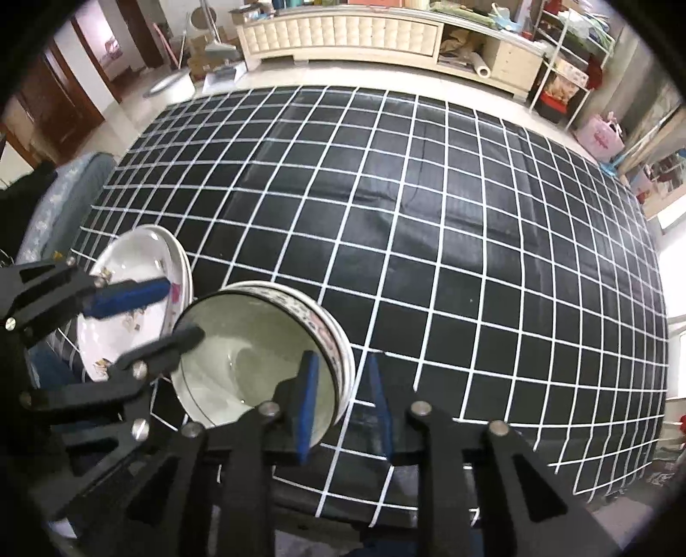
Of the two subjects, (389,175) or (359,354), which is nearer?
(359,354)

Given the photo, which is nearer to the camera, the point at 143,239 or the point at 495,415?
the point at 495,415

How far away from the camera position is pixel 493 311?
23.3 cm

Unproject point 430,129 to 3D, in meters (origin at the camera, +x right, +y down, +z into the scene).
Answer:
(0.127, -0.235, 0.314)

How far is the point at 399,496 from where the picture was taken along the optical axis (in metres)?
0.183

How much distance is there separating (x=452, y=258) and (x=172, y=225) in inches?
13.51

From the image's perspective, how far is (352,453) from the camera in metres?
0.200

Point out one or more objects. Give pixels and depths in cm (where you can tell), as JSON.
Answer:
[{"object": "black tablecloth", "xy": [428, 239], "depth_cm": 25.9}, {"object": "cream cabinet", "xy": [355, 34]}]

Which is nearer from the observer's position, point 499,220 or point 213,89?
point 499,220

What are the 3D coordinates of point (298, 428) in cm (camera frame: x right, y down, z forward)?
(-1.4, 4.3, 7.4)

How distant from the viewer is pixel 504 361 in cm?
21.7

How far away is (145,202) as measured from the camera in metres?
0.303

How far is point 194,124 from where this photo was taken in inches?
14.01

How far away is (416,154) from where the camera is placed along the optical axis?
0.979 ft

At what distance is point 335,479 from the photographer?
0.192 metres

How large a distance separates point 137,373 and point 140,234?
22.6cm

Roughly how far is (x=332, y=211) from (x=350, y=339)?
0.451 ft

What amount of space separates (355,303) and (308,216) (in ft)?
0.359
